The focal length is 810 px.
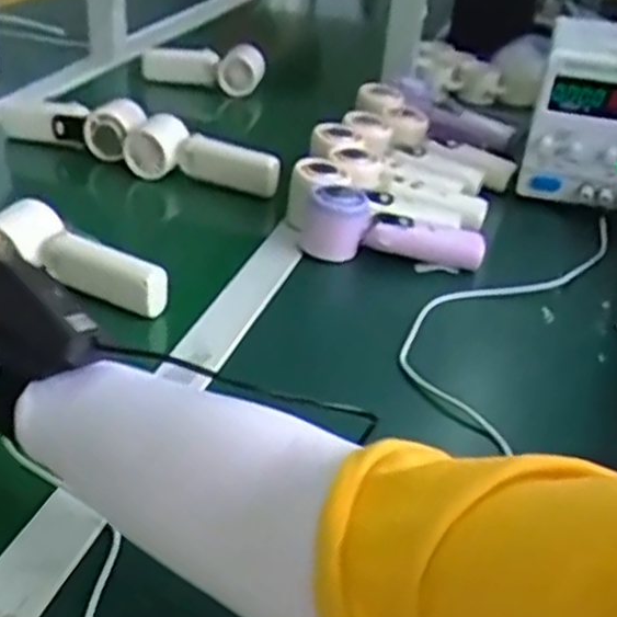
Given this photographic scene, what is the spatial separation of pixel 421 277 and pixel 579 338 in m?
0.158

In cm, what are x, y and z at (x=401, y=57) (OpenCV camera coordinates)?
(13.8, -36.9, 128.4)

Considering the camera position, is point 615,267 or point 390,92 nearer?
point 615,267

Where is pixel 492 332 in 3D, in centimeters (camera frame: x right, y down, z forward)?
(15.3, 2.2, 68.8)

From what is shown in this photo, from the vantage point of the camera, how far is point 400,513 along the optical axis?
0.263 meters

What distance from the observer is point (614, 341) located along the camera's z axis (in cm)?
67.2

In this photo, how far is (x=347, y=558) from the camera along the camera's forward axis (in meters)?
0.267

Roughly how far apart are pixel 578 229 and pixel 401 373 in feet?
1.345

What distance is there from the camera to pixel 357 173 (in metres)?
0.824

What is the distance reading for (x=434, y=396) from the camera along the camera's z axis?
23.18 inches

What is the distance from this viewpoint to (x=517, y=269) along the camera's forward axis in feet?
3.325

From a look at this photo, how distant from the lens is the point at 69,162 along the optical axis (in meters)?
0.967

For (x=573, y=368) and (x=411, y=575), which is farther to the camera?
(x=573, y=368)

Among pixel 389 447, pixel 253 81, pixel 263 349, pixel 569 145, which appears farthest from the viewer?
pixel 253 81

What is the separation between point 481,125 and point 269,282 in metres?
0.486

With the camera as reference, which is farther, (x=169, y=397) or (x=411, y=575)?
(x=169, y=397)

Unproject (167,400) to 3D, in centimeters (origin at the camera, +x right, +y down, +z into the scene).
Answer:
(-6.6, 4.3, 37.6)

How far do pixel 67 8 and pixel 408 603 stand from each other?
4.429 feet

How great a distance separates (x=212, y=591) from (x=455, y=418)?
0.281 m

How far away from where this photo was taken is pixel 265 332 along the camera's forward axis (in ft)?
2.130

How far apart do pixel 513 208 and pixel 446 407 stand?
0.406 metres

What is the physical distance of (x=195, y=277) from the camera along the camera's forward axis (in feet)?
3.140

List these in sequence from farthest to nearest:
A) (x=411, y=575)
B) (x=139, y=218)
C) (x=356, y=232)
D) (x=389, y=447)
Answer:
(x=139, y=218) → (x=356, y=232) → (x=389, y=447) → (x=411, y=575)
